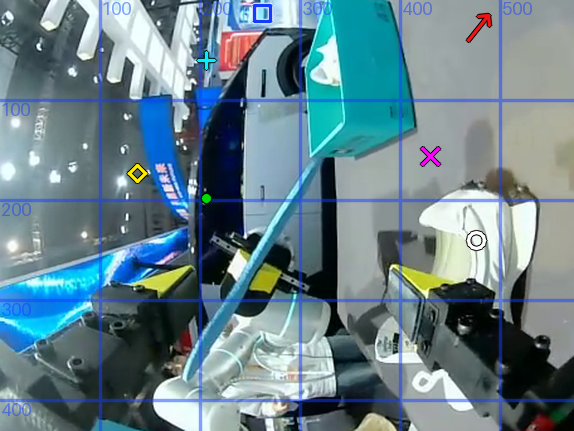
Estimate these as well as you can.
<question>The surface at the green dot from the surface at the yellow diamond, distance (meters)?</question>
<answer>4.62</answer>
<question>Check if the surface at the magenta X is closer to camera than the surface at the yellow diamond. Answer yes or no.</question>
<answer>yes</answer>
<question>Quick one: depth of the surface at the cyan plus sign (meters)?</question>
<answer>6.00</answer>
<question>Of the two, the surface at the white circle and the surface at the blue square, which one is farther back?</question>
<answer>surface at the blue square</answer>
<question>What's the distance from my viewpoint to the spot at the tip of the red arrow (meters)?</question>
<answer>0.18</answer>
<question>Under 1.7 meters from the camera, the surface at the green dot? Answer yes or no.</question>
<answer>no</answer>
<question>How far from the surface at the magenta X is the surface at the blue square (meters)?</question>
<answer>7.03</answer>
